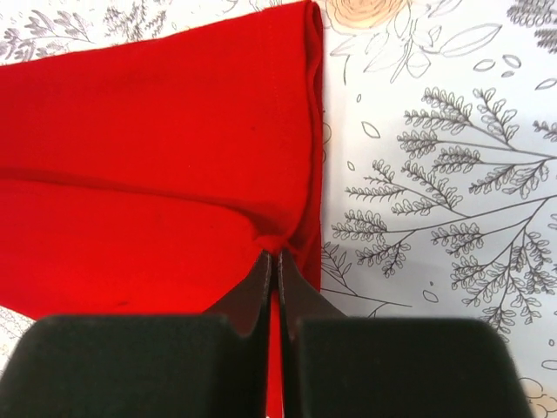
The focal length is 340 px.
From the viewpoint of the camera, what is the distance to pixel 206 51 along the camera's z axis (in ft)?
0.571

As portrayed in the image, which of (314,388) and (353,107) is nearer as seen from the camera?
(314,388)

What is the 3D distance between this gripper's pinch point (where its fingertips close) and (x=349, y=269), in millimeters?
38

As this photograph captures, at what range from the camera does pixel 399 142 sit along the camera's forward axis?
0.144m

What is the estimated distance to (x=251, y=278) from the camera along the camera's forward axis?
0.107 m

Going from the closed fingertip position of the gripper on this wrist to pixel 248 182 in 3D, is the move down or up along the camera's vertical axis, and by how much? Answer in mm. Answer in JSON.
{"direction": "up", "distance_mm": 35}

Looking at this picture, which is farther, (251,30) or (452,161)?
(251,30)

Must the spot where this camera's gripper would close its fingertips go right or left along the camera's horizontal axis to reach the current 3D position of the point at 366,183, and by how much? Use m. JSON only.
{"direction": "right", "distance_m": 0.041}

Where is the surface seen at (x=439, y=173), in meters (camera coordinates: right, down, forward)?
(0.065, -0.016, 0.139)

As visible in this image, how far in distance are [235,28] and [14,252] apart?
9.06 inches

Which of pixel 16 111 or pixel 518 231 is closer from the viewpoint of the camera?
pixel 518 231

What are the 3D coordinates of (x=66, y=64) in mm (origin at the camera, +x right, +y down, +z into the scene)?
(-134, -94, 213)

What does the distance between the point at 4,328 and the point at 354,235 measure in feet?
1.116

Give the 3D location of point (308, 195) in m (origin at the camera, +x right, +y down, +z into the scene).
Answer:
(0.014, -0.008, 0.161)

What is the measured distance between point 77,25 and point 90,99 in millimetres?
51

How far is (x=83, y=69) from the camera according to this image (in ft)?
0.685

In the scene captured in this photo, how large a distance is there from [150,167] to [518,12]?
184 mm

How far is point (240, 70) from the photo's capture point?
167 mm

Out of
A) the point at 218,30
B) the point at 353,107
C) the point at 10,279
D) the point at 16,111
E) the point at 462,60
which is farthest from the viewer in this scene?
the point at 10,279

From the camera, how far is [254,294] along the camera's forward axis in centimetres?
9.3

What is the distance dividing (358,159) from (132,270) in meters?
0.152

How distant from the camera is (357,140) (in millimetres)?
151

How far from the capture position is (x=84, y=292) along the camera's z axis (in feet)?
0.761

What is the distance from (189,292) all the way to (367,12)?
0.167 metres

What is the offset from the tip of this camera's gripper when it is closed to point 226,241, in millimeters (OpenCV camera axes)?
(-26, -4, 33)

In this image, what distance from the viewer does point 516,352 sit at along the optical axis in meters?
0.136

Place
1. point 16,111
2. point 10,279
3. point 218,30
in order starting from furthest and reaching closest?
1. point 10,279
2. point 16,111
3. point 218,30
